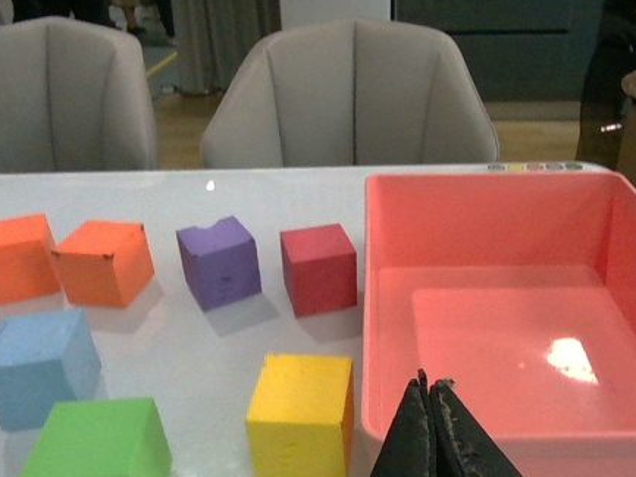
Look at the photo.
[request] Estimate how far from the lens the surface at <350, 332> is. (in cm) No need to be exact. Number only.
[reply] 52
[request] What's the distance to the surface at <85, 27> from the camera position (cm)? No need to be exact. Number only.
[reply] 99
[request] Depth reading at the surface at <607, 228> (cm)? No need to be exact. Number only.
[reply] 56
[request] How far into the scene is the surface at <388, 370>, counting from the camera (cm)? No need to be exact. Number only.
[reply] 48
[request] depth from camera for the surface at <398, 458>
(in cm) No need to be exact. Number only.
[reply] 8
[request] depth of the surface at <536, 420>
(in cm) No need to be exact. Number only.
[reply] 42
